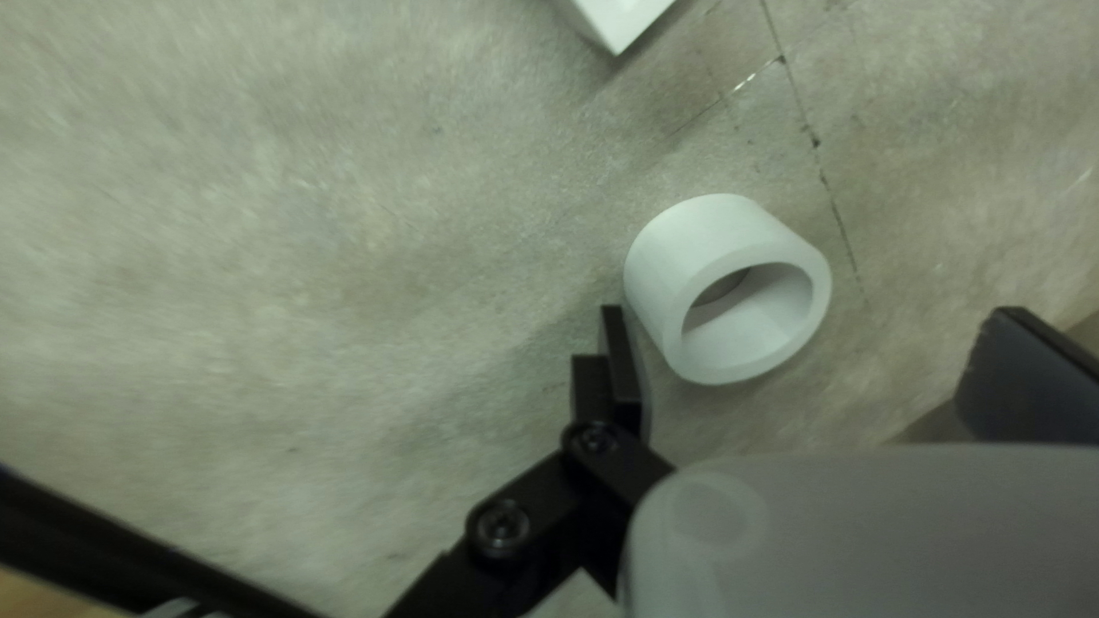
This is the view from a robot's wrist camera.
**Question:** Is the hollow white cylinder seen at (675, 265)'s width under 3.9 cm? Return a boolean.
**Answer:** false

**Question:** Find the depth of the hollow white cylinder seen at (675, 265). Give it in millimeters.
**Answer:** 212 mm

